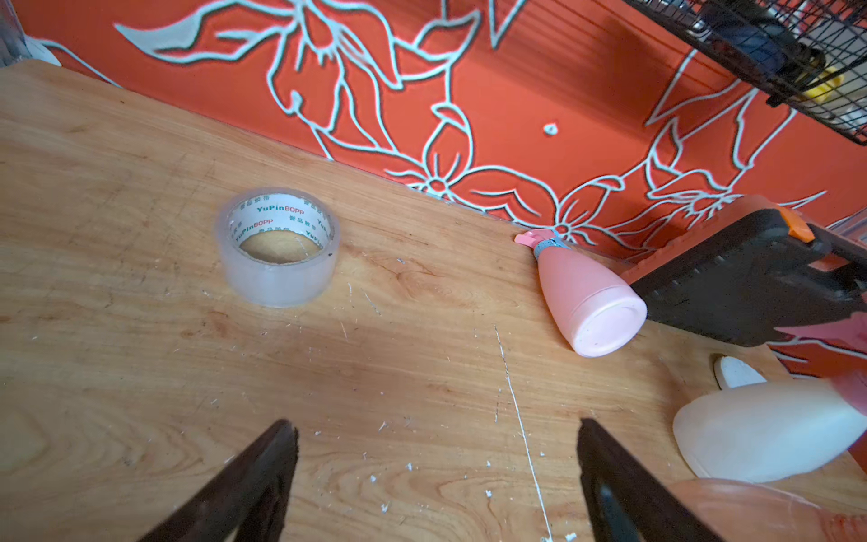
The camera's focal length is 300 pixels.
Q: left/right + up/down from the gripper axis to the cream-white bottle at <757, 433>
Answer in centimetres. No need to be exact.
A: Right 28 cm, down 16 cm
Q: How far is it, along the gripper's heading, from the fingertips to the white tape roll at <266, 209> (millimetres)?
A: Approximately 206 mm
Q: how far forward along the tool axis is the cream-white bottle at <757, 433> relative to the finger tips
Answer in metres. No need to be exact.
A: Approximately 0.11 m
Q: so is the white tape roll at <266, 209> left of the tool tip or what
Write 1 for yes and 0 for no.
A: 1
